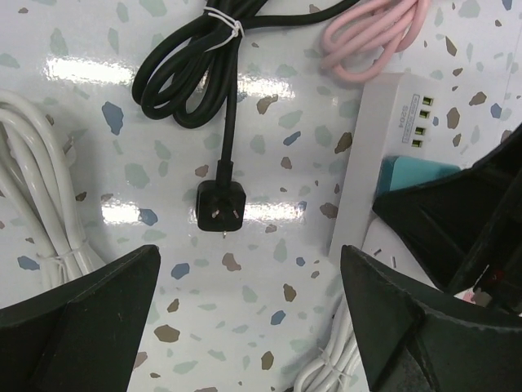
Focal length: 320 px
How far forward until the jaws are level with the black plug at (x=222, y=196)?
Measured along the approach axis, the fingertips are short of the black plug at (x=222, y=196) by 71 mm.
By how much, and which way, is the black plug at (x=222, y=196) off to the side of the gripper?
Measured left/right from the fingertips, the black plug at (x=222, y=196) sits 22 mm to the left.
